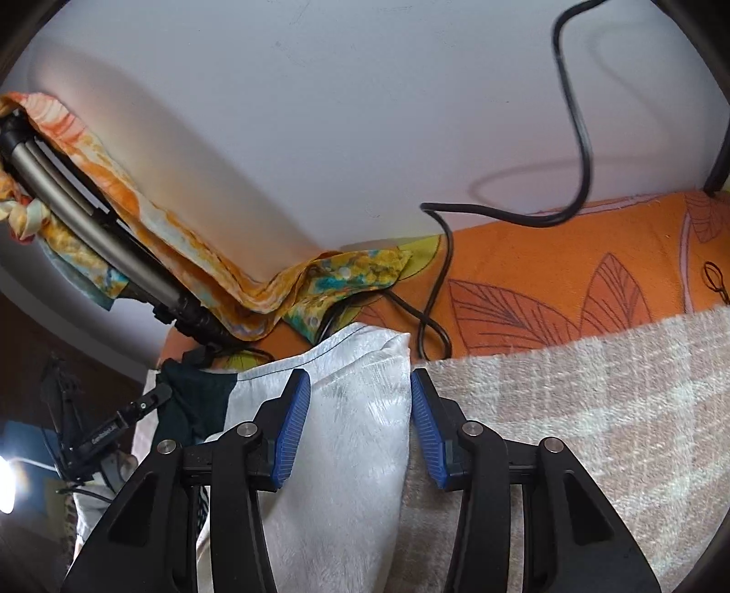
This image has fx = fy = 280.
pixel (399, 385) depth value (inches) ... 4.6
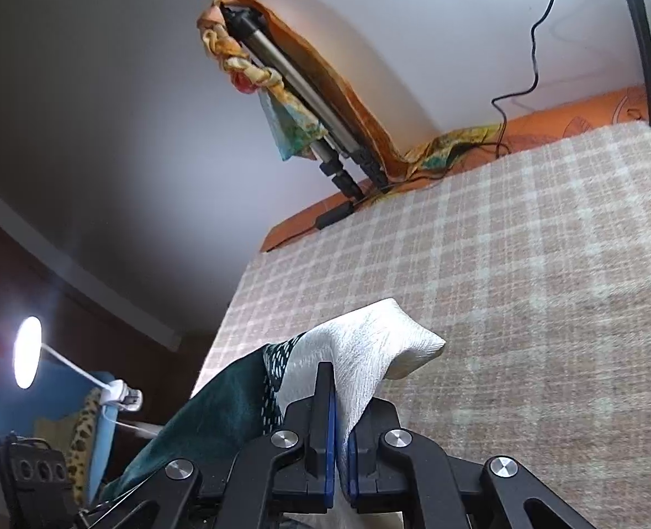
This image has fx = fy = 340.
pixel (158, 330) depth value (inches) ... 59.3
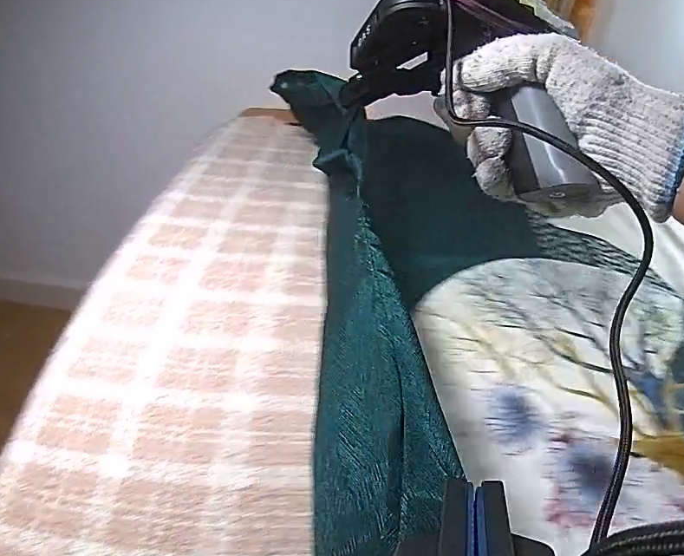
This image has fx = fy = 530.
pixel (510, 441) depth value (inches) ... 8.7
